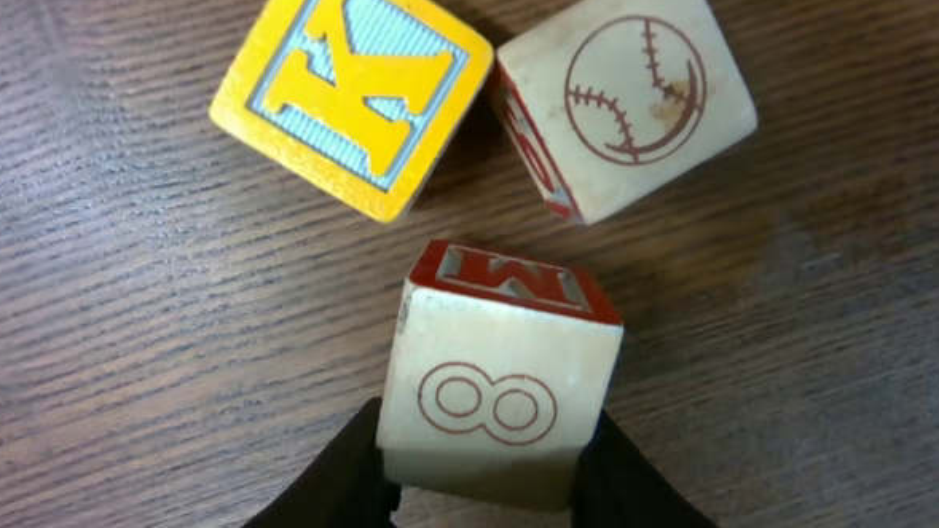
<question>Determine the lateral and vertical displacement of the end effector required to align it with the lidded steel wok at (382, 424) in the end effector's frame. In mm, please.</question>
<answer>I don't see any lidded steel wok in this image.</answer>
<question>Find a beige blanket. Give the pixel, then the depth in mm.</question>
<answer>I don't see the beige blanket anywhere in the frame.</answer>
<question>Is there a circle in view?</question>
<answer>Yes.</answer>
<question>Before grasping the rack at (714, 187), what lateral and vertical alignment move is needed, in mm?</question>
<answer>No rack in view, so I can't say.</answer>
